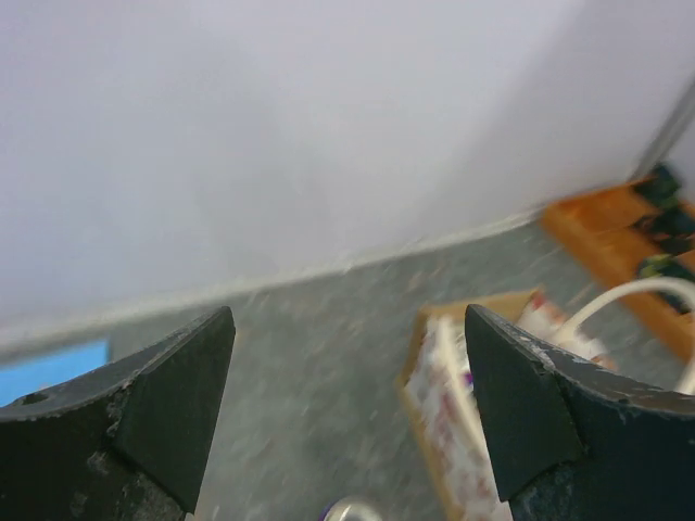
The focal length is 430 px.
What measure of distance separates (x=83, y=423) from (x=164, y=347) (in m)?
0.039

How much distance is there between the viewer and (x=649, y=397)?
7.1 centimetres

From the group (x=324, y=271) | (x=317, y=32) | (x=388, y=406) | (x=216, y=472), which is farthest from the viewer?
(x=324, y=271)

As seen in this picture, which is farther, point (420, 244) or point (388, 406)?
point (420, 244)

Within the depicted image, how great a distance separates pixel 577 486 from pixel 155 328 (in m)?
0.557

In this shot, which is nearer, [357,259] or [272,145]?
[272,145]

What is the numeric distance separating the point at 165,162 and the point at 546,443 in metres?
0.448

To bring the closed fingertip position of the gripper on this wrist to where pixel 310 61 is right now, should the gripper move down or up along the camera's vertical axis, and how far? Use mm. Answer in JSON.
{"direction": "up", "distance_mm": 216}

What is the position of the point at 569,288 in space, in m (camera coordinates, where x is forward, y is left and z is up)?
(0.651, -0.333, -0.044)

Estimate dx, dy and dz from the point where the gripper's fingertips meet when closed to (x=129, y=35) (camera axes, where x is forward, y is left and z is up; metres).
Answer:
(0.202, 0.186, 0.207)

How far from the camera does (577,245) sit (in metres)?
0.685

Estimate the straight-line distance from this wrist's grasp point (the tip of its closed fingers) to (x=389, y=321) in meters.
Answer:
0.441

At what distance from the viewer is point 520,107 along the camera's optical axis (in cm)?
56.4

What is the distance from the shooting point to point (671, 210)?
2.293ft

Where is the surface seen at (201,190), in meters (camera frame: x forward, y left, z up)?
(0.478, 0.172, 0.078)

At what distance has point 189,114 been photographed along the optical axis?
414 millimetres

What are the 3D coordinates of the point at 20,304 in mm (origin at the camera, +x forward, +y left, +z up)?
(504, 401, -54)

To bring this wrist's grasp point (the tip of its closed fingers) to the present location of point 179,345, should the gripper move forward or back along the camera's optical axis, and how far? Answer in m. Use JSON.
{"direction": "back", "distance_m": 0.044}

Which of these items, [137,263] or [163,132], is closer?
[163,132]

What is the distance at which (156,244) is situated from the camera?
0.509 m

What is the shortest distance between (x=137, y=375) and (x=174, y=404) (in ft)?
0.055

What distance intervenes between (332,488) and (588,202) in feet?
2.088

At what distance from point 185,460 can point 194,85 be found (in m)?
0.378

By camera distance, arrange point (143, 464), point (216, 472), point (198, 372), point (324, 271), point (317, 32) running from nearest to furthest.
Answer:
point (143, 464)
point (198, 372)
point (317, 32)
point (216, 472)
point (324, 271)

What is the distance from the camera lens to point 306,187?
52.4 centimetres

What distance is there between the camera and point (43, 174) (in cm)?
40.7

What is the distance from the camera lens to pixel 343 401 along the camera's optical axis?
1.638 ft
